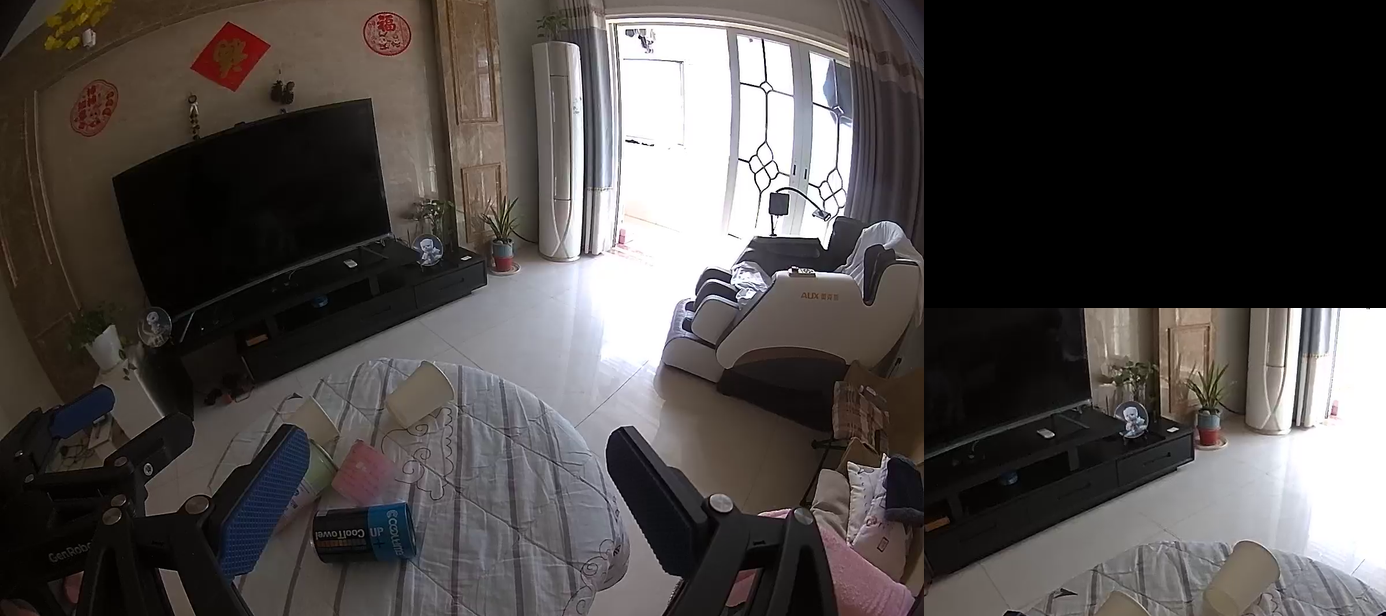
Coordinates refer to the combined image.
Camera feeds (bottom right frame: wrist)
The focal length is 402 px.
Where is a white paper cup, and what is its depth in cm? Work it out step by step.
Position in the image: (1241, 578)
Endpoints: (1211, 607), (1268, 550)
Apparent size = sqrt((1268 - 1211)^2 + (607 - 550)^2) = 81 px
Real size: about 10.3 cm
Depth = focal length * real size / apparent size = 402 * 10.3 / 81 = 51.1 cm
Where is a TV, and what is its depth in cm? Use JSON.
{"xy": [935, 363], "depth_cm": 132.6}
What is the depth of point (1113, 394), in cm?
225.7
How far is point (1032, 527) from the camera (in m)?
1.749
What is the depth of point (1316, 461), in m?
2.507
